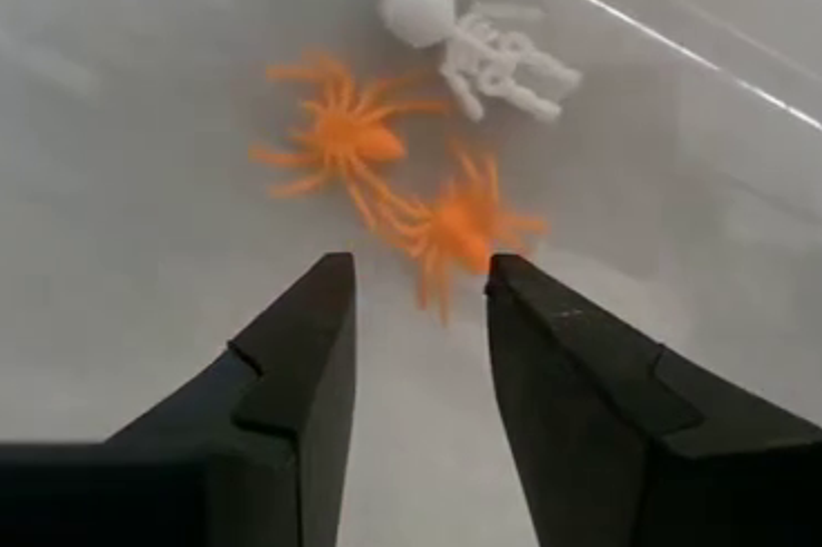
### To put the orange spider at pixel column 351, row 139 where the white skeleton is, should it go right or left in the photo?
right

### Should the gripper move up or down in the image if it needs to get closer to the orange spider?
up

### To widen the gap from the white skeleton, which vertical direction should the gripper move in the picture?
down

